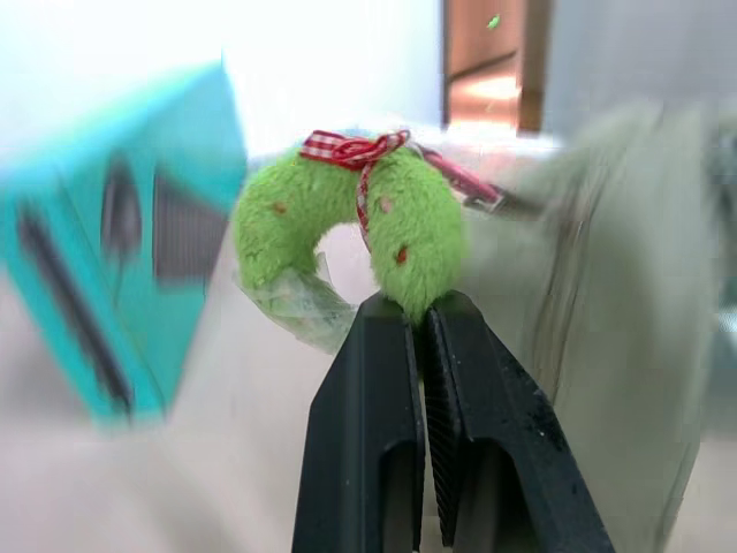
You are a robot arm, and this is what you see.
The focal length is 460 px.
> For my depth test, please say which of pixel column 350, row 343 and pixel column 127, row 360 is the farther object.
pixel column 127, row 360
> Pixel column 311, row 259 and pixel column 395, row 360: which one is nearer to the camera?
pixel column 395, row 360
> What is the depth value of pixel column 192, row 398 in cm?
28.7 cm
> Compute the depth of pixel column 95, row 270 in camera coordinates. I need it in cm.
23.4 cm
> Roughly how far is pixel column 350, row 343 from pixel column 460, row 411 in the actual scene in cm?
2.1 cm
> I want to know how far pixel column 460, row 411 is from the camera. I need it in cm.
6.2 cm
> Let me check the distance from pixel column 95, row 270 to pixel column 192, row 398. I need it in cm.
10.1 cm
